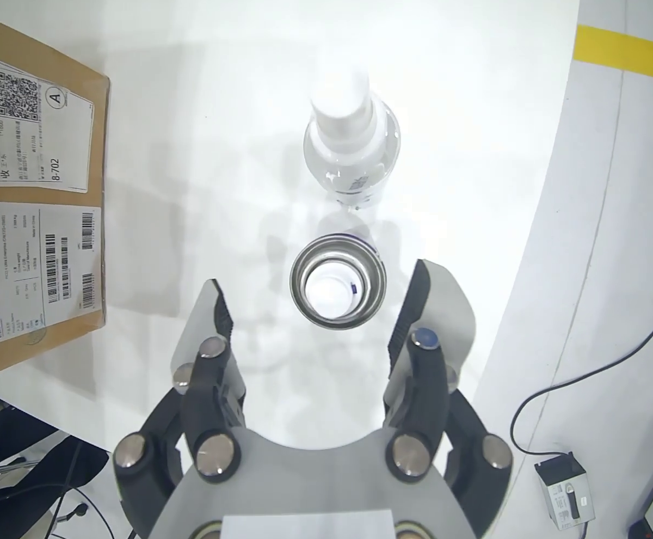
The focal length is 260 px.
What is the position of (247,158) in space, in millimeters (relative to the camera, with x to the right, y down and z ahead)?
(-60, -83, 197)

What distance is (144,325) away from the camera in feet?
0.812

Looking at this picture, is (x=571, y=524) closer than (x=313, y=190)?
No

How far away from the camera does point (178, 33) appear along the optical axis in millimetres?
184

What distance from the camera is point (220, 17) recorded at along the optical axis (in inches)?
6.97

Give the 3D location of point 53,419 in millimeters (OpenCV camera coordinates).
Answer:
(-337, 185, 306)

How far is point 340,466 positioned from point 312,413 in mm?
194

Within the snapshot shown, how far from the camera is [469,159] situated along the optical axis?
17.7cm

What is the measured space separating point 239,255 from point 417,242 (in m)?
0.141

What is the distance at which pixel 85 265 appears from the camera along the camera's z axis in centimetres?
22.1

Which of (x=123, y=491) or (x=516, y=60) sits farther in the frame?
(x=516, y=60)

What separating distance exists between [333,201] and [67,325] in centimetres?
24.9

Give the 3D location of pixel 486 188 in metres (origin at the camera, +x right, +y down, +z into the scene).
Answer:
(0.114, -0.056, 0.181)

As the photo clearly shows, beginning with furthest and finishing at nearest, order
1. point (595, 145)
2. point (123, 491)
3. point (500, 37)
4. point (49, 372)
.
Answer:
1. point (595, 145)
2. point (49, 372)
3. point (500, 37)
4. point (123, 491)

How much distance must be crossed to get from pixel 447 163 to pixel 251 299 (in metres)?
0.185

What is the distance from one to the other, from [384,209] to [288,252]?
81 mm

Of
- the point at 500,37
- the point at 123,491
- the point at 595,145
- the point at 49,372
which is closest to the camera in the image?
the point at 123,491

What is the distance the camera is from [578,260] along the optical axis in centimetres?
67.0

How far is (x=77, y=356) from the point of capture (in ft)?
0.898

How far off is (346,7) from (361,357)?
259 millimetres

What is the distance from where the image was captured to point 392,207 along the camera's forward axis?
19.1cm

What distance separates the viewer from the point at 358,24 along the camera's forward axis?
0.166 meters

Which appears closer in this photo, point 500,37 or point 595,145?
point 500,37
